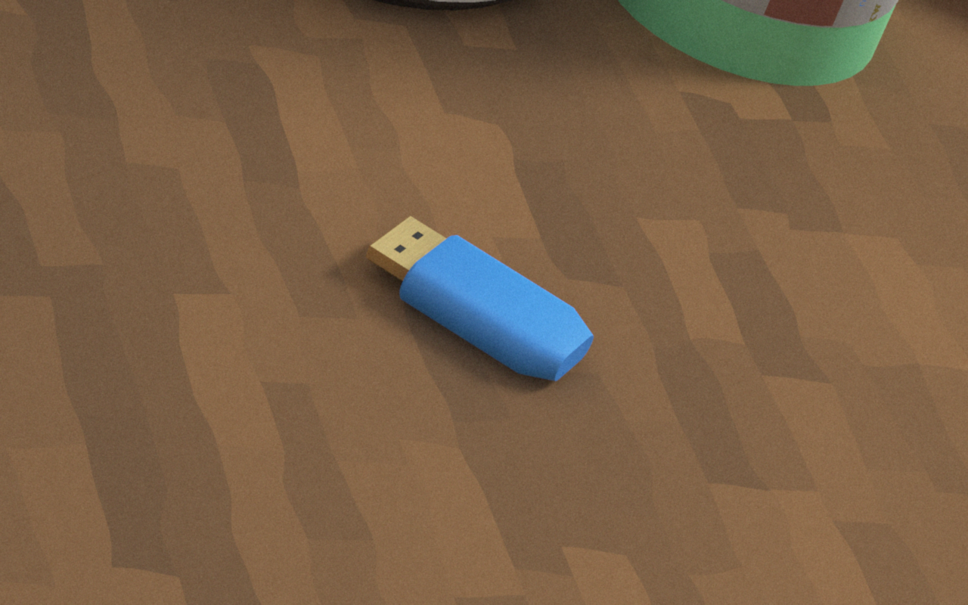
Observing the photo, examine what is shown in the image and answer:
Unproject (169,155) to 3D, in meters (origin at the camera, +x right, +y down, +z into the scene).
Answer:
(-0.057, -0.027, 0.612)

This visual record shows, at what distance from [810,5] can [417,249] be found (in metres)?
0.125

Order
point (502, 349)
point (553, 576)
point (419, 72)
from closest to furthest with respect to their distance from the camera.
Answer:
point (553, 576)
point (502, 349)
point (419, 72)

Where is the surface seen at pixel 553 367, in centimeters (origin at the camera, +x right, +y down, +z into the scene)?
(1.2, 1.1, 58.8)

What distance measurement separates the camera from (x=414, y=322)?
1.952 feet

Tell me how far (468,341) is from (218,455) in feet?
0.202

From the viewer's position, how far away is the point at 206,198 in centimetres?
60.5

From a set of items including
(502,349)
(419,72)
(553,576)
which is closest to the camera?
(553,576)

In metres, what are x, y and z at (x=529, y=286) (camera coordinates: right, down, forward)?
(0.008, -0.003, 0.599)

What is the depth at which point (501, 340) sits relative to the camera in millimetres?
588

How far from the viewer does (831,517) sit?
58.7 centimetres

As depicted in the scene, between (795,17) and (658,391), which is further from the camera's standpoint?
(795,17)

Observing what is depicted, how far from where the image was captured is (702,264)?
63.6 cm

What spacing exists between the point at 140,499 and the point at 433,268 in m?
0.083

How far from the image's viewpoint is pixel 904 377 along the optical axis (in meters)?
0.627

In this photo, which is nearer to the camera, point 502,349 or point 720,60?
point 502,349

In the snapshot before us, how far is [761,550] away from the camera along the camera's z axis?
0.574 metres

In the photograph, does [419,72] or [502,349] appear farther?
[419,72]

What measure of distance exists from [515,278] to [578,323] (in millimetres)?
14

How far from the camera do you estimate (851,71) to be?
705 mm

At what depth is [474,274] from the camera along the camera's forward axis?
597 mm

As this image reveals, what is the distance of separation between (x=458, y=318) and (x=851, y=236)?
4.09 inches

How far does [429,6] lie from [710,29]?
59 mm
